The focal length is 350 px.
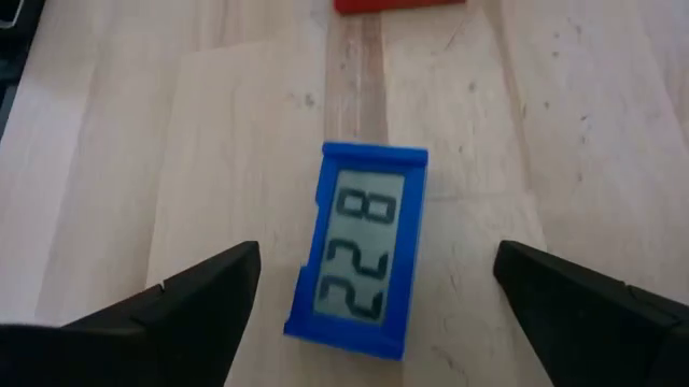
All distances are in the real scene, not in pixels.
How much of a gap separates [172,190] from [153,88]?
1.57 inches

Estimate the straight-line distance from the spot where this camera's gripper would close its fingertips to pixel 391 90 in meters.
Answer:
0.052

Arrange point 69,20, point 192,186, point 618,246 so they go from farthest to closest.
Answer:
point 69,20
point 192,186
point 618,246

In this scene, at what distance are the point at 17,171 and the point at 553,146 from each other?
0.577 ft

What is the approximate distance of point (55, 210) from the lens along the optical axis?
11.6cm

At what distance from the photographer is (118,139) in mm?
120

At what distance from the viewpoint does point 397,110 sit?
0.108 m

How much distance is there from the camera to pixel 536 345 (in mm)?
88

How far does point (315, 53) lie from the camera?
4.63 inches

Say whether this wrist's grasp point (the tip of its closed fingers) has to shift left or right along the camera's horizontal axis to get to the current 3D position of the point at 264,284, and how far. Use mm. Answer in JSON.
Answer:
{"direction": "left", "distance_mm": 34}

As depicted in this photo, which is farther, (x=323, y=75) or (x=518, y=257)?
(x=323, y=75)

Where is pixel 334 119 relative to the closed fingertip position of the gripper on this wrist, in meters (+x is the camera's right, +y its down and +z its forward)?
(-0.014, -0.042, 0.001)

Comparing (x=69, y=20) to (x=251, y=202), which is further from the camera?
(x=69, y=20)

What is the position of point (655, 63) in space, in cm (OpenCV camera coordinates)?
(9.0, -3.8, 10.1)

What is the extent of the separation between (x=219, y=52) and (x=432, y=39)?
0.073 m

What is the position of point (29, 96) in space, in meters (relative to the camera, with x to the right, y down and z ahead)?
(-0.118, -0.037, 0.129)

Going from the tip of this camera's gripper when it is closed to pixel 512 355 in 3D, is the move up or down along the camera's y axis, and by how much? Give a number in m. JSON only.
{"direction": "down", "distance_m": 0.022}

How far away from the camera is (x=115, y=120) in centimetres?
12.2

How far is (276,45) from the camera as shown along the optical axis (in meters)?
0.121

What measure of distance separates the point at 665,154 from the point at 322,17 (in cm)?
11.1

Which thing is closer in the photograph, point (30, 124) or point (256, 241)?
point (256, 241)

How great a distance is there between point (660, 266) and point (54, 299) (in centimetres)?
17.3

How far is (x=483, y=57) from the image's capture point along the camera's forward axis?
4.29 inches

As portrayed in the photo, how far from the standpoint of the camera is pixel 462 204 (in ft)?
0.324

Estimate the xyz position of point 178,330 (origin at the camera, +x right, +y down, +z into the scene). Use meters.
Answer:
(-0.031, 0.025, 0.064)

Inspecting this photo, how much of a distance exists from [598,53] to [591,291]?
2.99 inches

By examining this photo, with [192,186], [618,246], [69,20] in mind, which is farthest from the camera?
[69,20]
